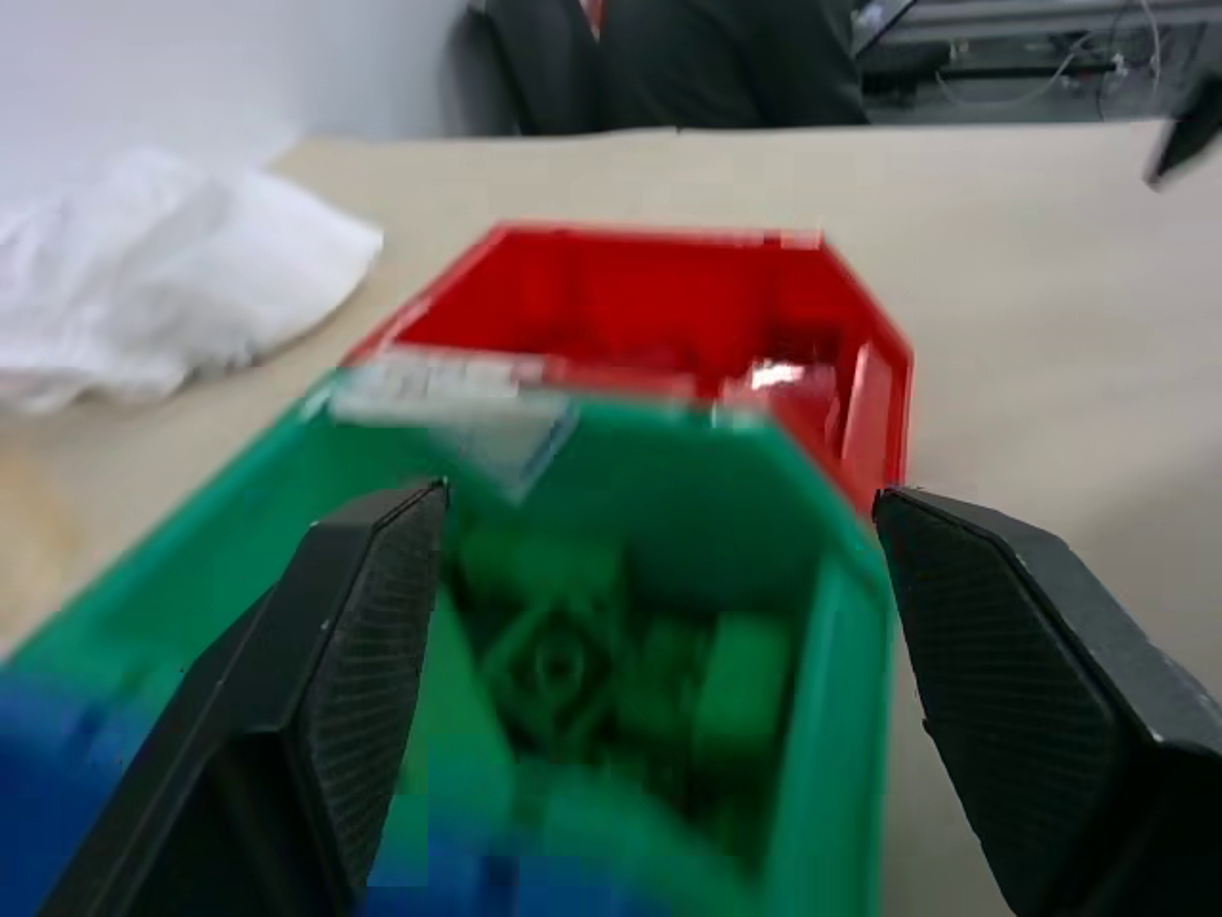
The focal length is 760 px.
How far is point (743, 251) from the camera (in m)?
0.31
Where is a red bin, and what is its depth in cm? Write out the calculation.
Position in the image: (760, 319)
Edge pixels: (457, 262), (908, 393)
Span in the image = √((908 − 457)² + (393 − 262)²) = 470 px
Physical span ≈ 19.0 cm
Depth = focal length × physical span / span in the image = 760 × 19.0 / 470 = 30.7 cm
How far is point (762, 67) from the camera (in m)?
0.86
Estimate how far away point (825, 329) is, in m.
0.30
